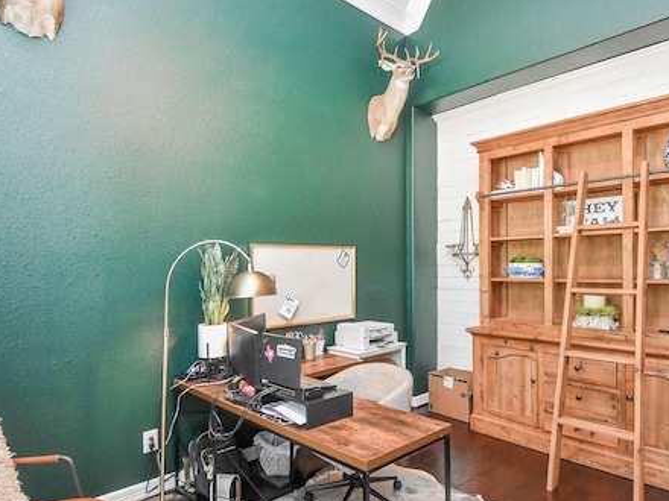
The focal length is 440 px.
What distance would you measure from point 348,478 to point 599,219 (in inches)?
107

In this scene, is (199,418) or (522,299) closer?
(199,418)

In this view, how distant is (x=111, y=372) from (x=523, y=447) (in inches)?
118

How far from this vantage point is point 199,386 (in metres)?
2.63

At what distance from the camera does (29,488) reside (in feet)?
7.70

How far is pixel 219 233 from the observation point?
10.2 ft

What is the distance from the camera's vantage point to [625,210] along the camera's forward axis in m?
3.00

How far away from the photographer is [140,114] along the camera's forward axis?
280 centimetres

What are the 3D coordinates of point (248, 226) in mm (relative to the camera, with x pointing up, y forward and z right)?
(166, 3259, -619)

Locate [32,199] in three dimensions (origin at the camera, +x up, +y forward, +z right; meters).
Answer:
(0.26, 2.42, -1.58)

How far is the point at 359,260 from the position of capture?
4.00m

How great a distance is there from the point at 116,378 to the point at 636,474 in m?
3.05

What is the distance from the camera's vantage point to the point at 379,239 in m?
4.17

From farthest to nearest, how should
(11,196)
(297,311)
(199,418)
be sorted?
(297,311), (199,418), (11,196)

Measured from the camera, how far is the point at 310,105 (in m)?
3.66

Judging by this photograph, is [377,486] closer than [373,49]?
Yes

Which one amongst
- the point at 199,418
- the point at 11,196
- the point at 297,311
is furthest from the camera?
the point at 297,311

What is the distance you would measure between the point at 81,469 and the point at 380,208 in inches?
118

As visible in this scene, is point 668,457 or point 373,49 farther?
point 373,49

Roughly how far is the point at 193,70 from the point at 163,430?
7.50 ft

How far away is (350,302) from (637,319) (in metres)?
2.17

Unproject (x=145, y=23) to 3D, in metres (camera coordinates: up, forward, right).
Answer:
(1.39, 2.84, -1.15)

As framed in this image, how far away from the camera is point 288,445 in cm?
283
